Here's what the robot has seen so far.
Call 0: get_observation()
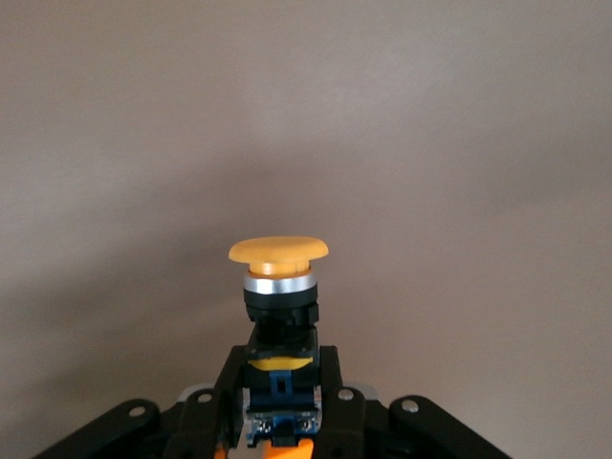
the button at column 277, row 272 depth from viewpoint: 150 mm.
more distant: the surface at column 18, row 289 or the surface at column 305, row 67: The surface at column 18, row 289.
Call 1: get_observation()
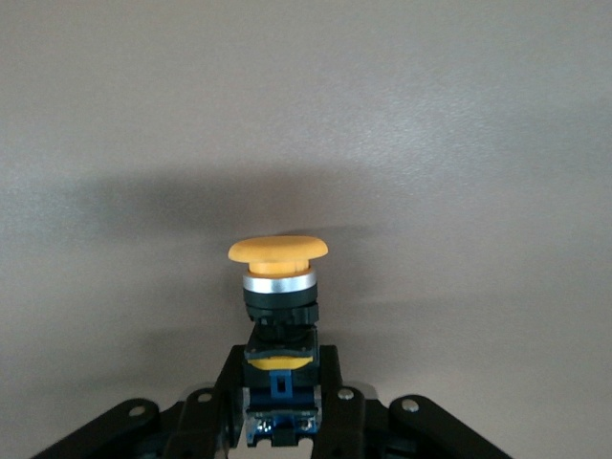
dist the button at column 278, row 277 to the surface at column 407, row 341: 79 mm.
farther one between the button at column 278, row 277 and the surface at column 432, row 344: The surface at column 432, row 344.
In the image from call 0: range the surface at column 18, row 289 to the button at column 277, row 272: 418 mm.
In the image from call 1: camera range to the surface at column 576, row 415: 185 mm.
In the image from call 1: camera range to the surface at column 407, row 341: 180 mm.
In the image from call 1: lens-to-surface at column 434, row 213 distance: 171 mm.
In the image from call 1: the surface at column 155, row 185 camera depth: 171 mm.
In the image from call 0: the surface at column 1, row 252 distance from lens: 406 mm.
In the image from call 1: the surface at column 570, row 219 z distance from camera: 170 mm.
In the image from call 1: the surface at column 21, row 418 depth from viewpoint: 190 mm.
